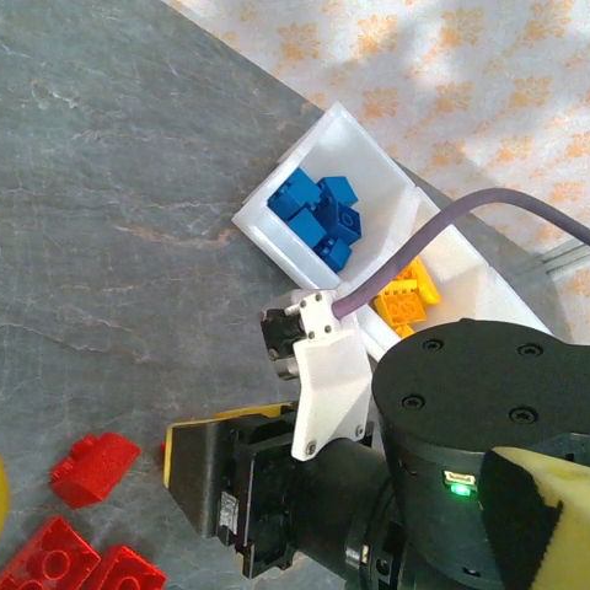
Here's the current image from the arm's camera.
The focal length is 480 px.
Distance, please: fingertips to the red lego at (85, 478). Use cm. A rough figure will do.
17 cm

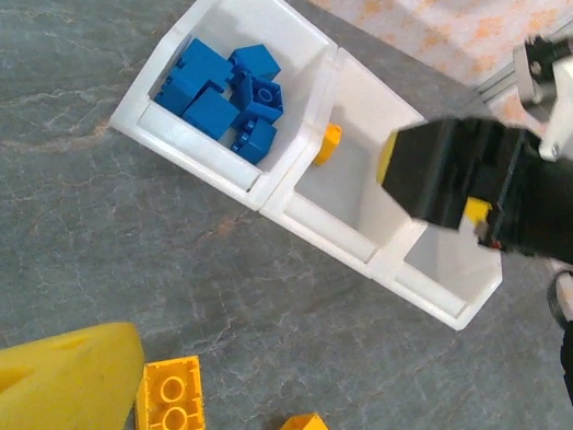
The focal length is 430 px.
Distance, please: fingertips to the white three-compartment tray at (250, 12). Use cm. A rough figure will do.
37 cm

